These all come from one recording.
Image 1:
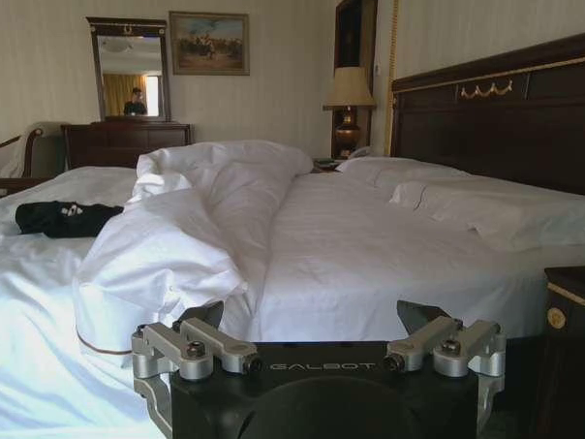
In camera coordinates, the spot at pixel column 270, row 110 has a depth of 4.25 metres.
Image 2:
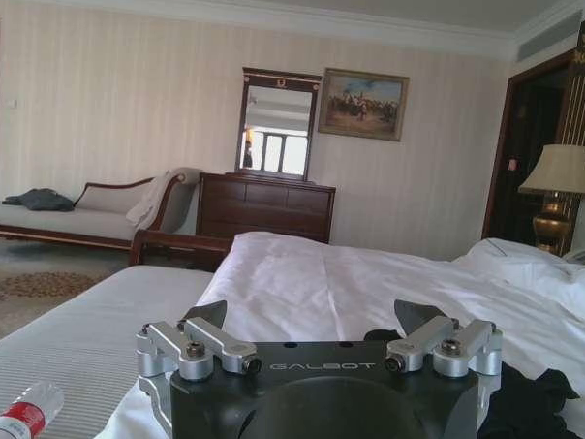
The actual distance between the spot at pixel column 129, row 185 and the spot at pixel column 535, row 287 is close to 3.40 metres.
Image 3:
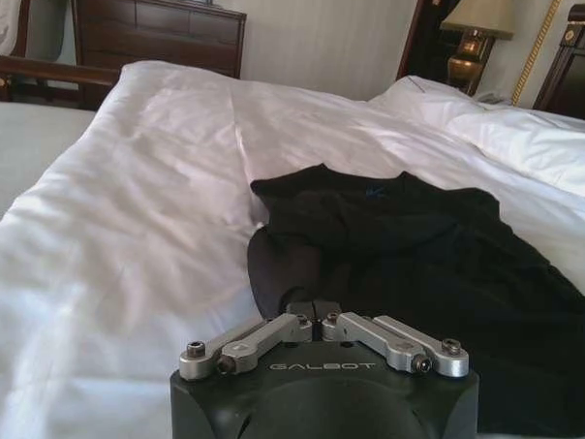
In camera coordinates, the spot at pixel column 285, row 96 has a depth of 1.32 metres.
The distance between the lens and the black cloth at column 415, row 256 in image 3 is 0.42 metres.
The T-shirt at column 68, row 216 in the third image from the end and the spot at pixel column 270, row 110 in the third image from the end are 3.42 metres apart.
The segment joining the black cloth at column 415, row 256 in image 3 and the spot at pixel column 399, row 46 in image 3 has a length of 3.69 metres.
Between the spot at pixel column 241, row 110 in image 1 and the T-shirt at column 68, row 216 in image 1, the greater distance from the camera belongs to the spot at pixel column 241, row 110 in image 1.
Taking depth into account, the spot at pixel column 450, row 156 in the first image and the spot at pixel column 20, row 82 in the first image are 4.07 metres apart.
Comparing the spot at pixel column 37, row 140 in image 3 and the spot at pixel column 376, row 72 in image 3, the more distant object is the spot at pixel column 376, row 72 in image 3.
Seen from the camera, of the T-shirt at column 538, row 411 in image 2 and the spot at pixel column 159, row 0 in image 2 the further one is the spot at pixel column 159, row 0 in image 2.
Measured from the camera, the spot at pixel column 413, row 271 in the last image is 0.39 metres away.
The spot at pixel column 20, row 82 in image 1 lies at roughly 3.75 metres from the camera.
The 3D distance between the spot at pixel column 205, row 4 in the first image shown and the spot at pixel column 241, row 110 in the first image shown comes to 1.10 metres.
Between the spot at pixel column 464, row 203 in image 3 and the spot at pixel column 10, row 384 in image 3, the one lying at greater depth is the spot at pixel column 464, row 203 in image 3.
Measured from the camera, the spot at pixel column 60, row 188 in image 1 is 1.61 metres away.
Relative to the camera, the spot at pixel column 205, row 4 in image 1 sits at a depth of 3.88 metres.
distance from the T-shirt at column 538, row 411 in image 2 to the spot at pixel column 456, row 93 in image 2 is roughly 3.70 metres
